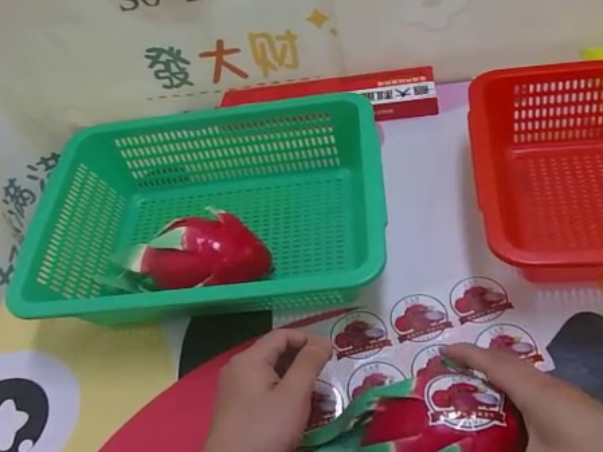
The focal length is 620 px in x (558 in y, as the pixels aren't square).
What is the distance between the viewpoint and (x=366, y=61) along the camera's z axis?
79.3cm

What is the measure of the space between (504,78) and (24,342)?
0.583m

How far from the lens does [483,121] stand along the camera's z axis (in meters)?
0.591

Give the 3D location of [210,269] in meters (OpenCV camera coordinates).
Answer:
(-0.082, 0.043, 0.574)

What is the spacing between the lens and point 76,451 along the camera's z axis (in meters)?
0.587

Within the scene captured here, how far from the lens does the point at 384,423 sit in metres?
0.468

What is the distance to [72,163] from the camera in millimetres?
674

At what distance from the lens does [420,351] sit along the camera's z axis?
0.571 metres

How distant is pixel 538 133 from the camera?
2.228 ft

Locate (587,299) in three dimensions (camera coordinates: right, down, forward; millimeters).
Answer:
(265, 75, 566)

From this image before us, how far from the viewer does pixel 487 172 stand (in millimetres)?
549

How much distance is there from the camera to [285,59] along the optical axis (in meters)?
0.794

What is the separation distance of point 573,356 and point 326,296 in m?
0.230

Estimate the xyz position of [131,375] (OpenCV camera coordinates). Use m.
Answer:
(-0.162, 0.159, 0.623)
